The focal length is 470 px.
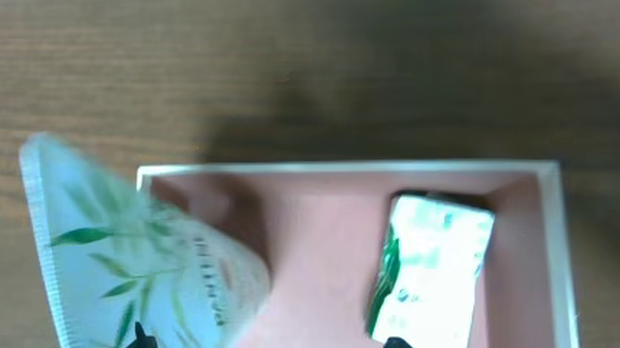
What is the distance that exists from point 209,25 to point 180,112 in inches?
2.59

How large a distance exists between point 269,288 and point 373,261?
67 mm

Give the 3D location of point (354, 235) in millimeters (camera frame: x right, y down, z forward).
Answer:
(27, 39, 295)

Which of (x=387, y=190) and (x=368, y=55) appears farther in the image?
(x=368, y=55)

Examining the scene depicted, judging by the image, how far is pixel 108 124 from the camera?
0.312m

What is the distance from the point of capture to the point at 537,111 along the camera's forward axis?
1.039ft

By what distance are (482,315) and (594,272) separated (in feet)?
0.244

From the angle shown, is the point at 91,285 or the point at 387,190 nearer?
the point at 91,285

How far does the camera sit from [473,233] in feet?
0.876

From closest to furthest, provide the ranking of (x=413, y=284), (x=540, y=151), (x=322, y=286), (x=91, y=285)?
(x=91, y=285) < (x=413, y=284) < (x=322, y=286) < (x=540, y=151)

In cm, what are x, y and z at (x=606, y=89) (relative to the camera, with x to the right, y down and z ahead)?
(19.0, -5.4, 32.0)

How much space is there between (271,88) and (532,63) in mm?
173

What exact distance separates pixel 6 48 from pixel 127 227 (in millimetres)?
287

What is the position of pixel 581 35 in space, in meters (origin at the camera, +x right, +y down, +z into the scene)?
(0.178, -0.091, 0.328)

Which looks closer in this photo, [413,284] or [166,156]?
[413,284]

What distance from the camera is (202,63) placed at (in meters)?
0.321

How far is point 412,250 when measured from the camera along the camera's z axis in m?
0.266

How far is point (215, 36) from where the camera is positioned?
12.81 inches

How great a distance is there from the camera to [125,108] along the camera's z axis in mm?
314

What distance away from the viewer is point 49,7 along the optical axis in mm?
329

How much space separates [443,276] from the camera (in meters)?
0.263

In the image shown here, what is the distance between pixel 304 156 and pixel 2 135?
211 millimetres

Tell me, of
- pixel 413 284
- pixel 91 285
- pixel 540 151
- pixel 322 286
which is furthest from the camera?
pixel 540 151
